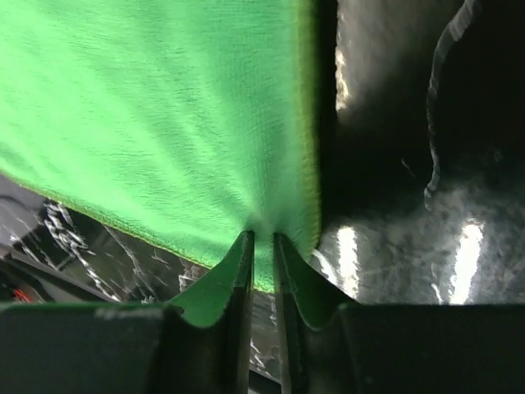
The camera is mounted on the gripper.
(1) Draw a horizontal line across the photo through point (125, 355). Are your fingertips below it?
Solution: No.
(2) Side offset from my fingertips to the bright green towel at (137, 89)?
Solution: 46 millimeters left to line up with the bright green towel at (137, 89).
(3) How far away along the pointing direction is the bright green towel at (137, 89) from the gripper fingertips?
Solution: It's 34 millimeters.
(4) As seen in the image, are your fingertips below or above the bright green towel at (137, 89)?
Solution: In the image, the fingertips are below the bright green towel at (137, 89).
